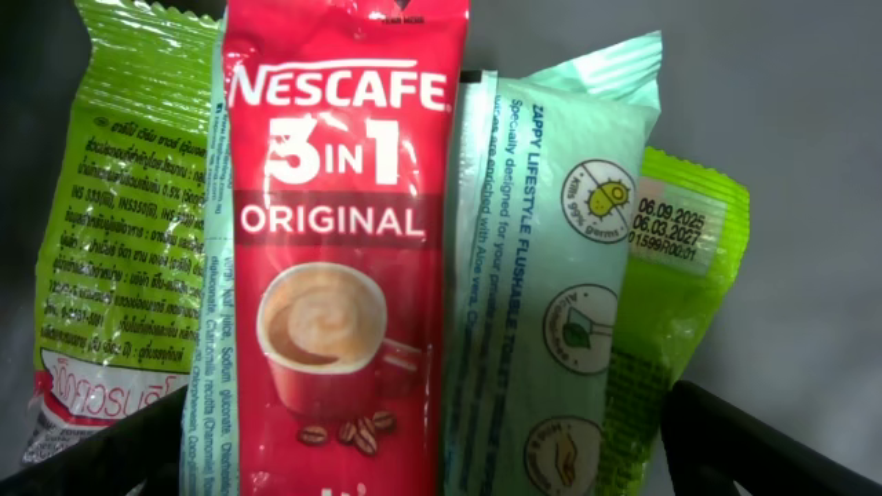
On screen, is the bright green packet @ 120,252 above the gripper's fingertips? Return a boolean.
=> True.
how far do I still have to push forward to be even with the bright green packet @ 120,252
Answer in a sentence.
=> Along where the gripper points, the separation between its tips and the bright green packet @ 120,252 is 0.4 in.
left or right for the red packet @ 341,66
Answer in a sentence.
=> The red packet @ 341,66 lies to the gripper's left.
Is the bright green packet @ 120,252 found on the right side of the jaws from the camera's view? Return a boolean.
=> false
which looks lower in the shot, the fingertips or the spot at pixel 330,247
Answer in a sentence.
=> In the shot, the fingertips appear lower than the spot at pixel 330,247.
